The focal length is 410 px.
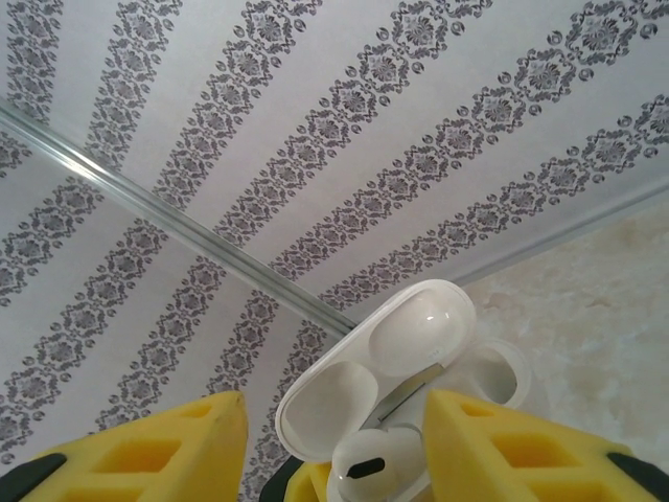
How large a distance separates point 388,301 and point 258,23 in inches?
19.61

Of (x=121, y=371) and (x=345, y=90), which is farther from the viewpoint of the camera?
(x=121, y=371)

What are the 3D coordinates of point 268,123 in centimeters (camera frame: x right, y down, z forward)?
(-9.8, -19.3, 60.4)

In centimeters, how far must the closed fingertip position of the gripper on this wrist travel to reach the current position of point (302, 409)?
1.7

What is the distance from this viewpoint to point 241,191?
0.731m

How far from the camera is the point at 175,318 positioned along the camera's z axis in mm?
763

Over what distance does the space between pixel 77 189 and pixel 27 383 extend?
343 millimetres

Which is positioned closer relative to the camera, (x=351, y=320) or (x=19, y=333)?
(x=19, y=333)

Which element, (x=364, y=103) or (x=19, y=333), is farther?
(x=19, y=333)

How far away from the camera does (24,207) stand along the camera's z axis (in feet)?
2.254

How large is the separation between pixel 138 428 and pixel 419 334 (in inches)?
2.61

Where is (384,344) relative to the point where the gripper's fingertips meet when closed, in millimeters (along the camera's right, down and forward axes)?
(12, -12, 13)

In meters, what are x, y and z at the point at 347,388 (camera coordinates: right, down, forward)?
(0.003, 0.035, 0.108)

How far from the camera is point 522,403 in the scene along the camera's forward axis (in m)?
0.092

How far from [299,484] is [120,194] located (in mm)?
793

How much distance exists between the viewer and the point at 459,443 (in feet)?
0.232

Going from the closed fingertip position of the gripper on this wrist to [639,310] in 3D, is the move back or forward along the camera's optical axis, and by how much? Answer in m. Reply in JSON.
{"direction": "forward", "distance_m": 0.340}

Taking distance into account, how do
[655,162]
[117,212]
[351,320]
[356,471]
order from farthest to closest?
[351,320]
[117,212]
[655,162]
[356,471]

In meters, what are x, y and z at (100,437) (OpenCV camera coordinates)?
(-0.040, 0.031, 0.069)

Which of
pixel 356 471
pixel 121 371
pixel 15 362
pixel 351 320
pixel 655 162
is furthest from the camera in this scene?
pixel 351 320

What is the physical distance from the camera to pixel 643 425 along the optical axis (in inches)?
14.67

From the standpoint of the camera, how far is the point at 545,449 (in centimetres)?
6.9

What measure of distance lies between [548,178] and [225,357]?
2.062 feet

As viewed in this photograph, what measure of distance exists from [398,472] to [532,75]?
1.588 feet

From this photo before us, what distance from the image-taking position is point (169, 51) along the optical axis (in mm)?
555

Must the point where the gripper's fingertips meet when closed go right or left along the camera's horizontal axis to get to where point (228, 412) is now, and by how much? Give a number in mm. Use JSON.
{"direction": "left", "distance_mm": 22}

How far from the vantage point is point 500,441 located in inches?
2.75
